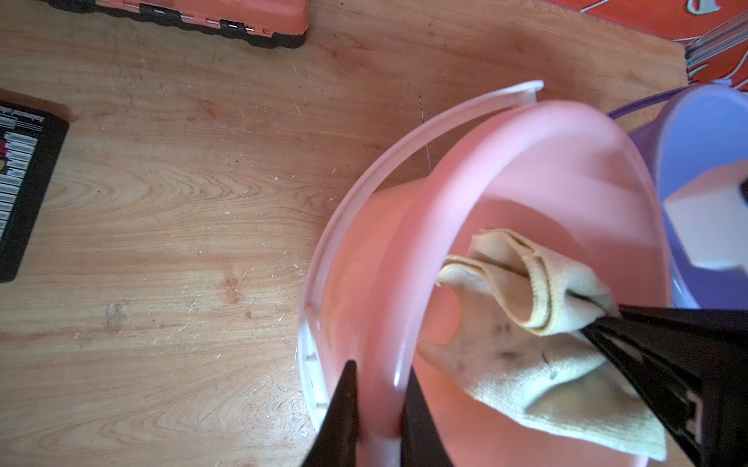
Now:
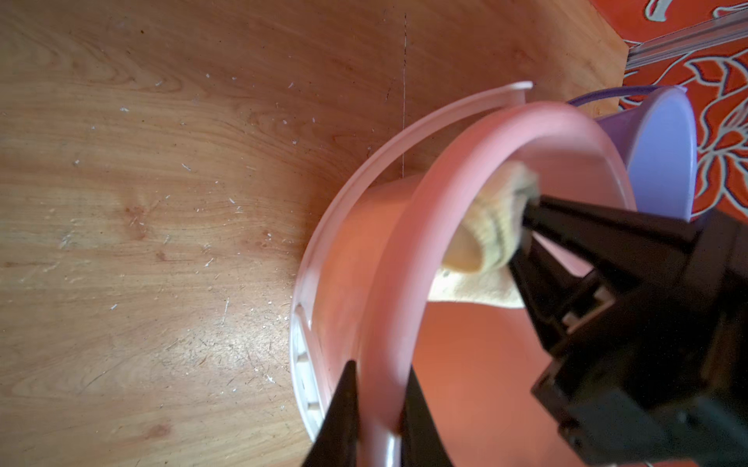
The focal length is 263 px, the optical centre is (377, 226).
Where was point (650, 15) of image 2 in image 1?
[696, 10]
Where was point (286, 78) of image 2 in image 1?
[329, 166]
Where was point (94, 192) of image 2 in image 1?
[209, 271]
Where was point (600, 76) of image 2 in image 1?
[651, 83]
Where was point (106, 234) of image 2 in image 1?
[215, 300]
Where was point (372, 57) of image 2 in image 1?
[395, 134]
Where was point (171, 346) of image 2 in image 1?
[256, 390]
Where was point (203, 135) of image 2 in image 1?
[274, 220]
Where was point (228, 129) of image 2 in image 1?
[291, 212]
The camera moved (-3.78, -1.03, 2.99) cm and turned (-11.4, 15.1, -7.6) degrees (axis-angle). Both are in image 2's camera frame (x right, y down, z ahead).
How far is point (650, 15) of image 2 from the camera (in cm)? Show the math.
In image 1: (696, 10)
Lens distortion: small, but non-square pixels can throw off triangulation
Estimated depth: about 47.4 cm
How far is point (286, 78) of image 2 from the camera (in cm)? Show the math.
In image 1: (329, 166)
Lens distortion: small, but non-square pixels can throw off triangulation
Estimated depth: about 23.9 cm
